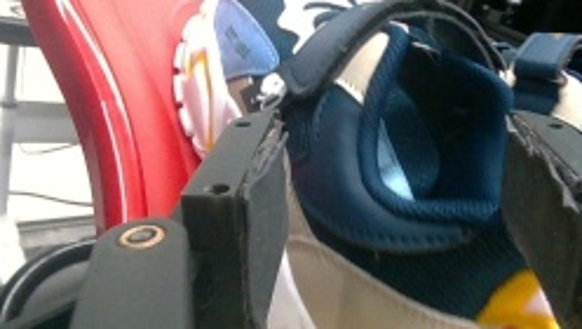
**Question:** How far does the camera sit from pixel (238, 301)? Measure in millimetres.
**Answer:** Its depth is about 84 millimetres.

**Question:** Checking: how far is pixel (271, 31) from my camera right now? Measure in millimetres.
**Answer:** Roughly 199 millimetres from the viewpoint.

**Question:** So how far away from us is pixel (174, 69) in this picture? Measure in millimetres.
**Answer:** About 225 millimetres.

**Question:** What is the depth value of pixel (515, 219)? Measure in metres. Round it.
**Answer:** Roughly 0.10 metres from the viewpoint.

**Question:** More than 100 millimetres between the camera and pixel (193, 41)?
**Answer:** Yep

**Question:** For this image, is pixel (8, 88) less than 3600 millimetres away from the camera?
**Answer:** Yep

